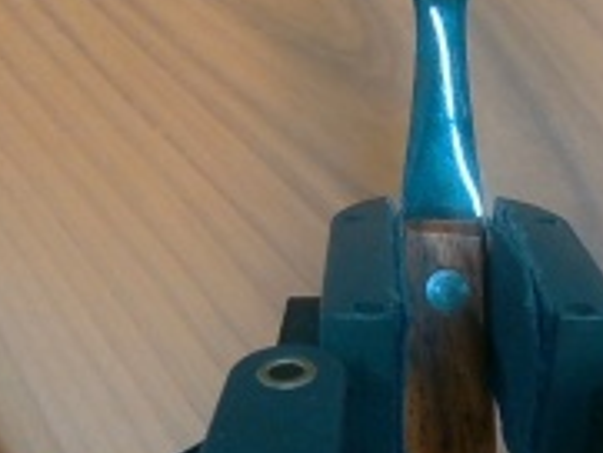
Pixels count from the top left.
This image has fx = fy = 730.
In the real scene, the fork at pixel (438, 61) and pixel (541, 404) are separated by 2.1 inches, point to point.
Along the camera's viewing axis, the fork at pixel (438, 61) is 4.2 inches out.
The camera's distance to pixel (371, 61) comes out to 6.6 inches.
Going straight from pixel (278, 44) to pixel (168, 24) covers 1.1 inches.
Of pixel (541, 404) and pixel (278, 44), the one with the larger depth is pixel (278, 44).
The distance from pixel (108, 244) to pixel (294, 431) is 4.3 inches.
In this image, the depth of pixel (168, 24) is roughly 7.1 inches.
